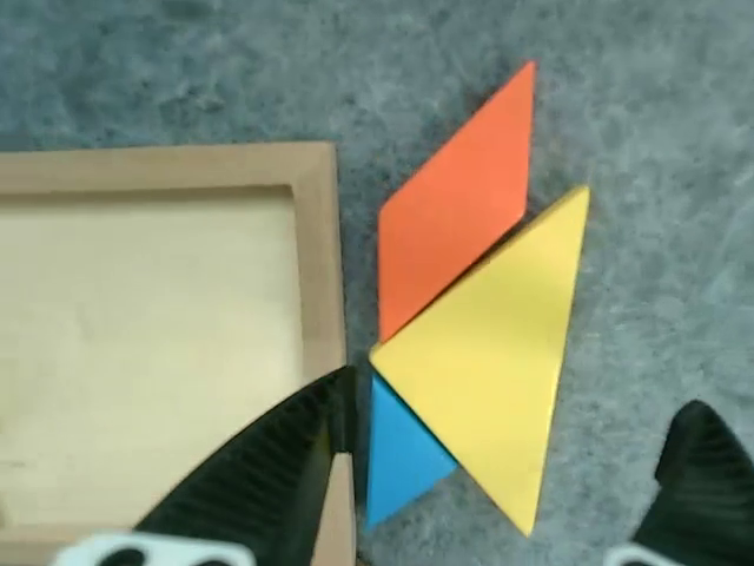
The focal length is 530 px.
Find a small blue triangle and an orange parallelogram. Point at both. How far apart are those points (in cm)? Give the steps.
Small blue triangle: at (398, 454), depth ≈ 14.3 cm
Orange parallelogram: at (454, 224), depth ≈ 12.8 cm
Gap across the image ≈ 6.2 cm
Depth gap = 14.3 − 12.8 = 1.5 cm
Total distance = √(gap across the image² + depth gap²) = √(6.2² + 1.5²) = 6.4 cm
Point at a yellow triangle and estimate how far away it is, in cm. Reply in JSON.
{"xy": [495, 367], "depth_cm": 13.6}
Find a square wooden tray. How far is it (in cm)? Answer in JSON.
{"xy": [318, 258], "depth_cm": 13.4}
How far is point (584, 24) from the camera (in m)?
0.124
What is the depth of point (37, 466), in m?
0.160
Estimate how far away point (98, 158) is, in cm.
13.1
